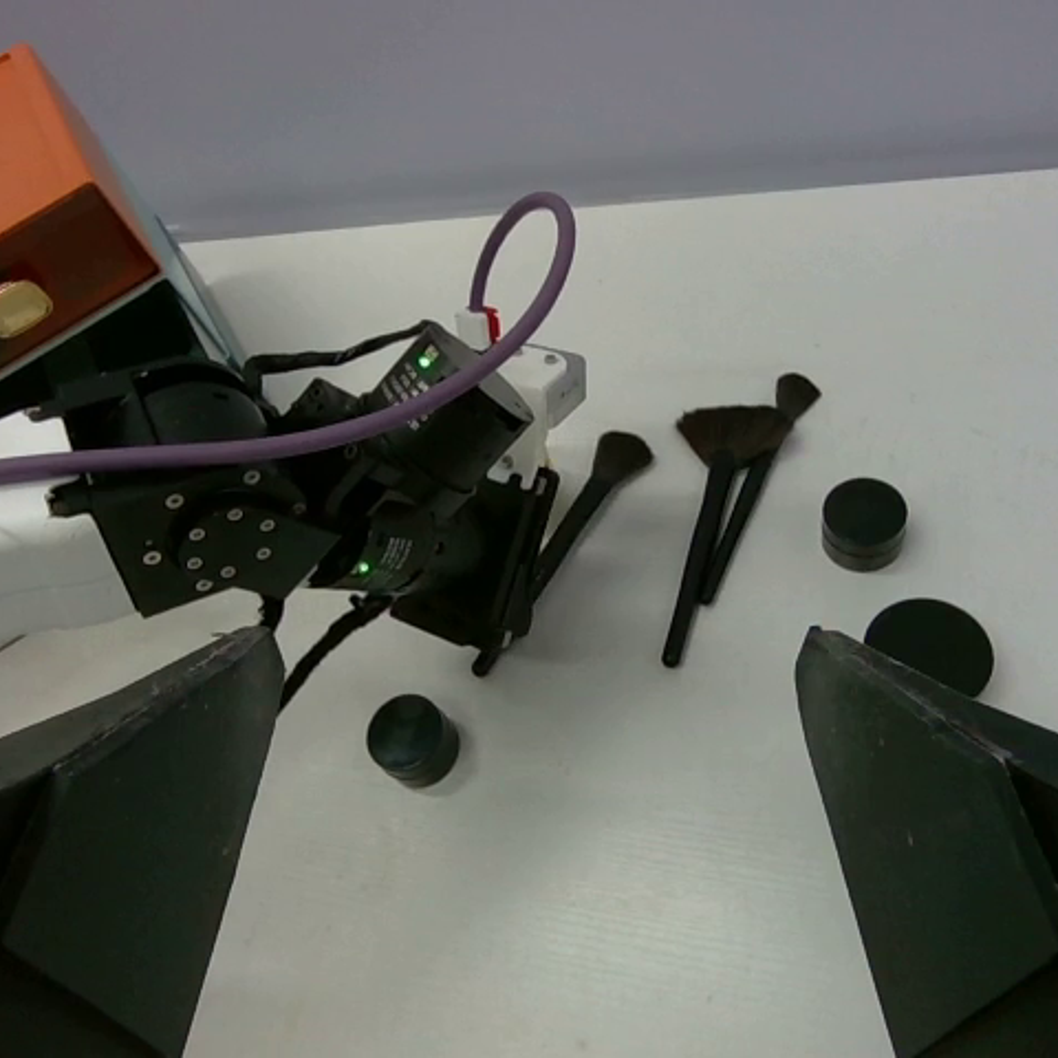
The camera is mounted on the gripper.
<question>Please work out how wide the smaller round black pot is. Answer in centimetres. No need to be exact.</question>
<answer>5</answer>
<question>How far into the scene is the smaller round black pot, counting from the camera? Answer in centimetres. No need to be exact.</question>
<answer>47</answer>
